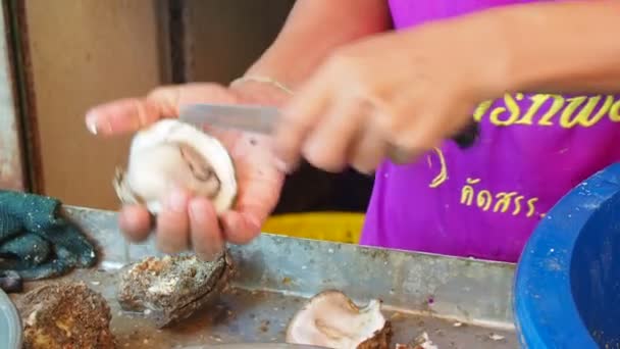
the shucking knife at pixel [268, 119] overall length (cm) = 20.5
